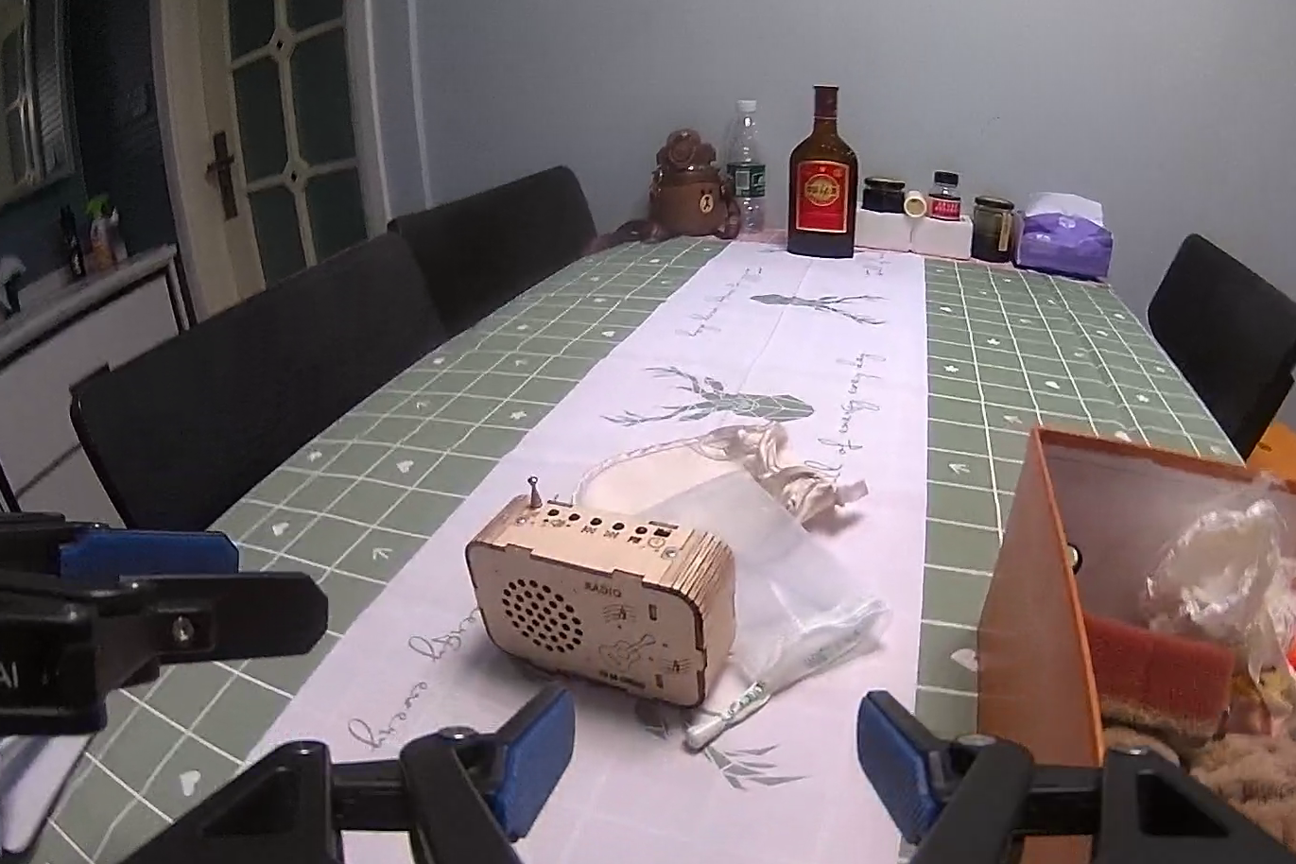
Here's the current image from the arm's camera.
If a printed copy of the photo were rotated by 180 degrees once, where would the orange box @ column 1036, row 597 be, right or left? left
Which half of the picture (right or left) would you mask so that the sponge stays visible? left
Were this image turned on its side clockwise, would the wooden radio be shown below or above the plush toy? above
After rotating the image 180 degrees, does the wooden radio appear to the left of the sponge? no
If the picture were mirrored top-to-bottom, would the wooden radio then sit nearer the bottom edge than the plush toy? yes
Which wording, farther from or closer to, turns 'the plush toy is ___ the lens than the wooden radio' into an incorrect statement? farther from
